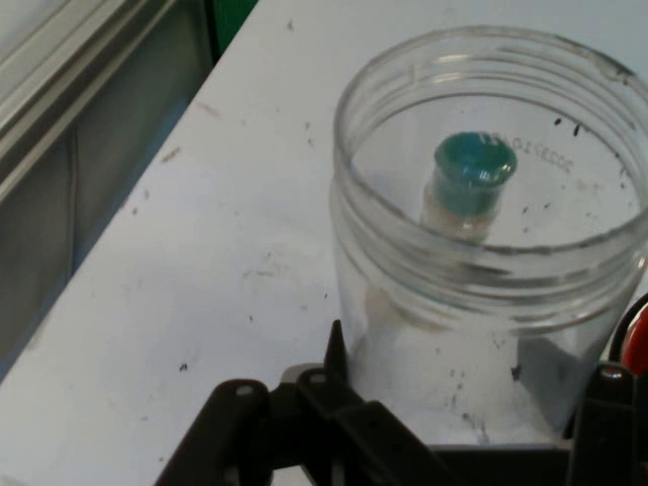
What's the as-the-crow-flies distance from the point at [236, 48] to the point at [263, 369] in centimeters? Number only. 30.0
What's the as-the-crow-flies distance from the point at [137, 91] to the point at [56, 201] in centimeters? Number only. 18.8
What's the as-the-crow-flies distance from the point at [42, 144] to the point at [23, 411] in centimeters? Number only. 27.5
What's the range from the camera to the point at [236, 48] in centimeters? Number only. 51.2
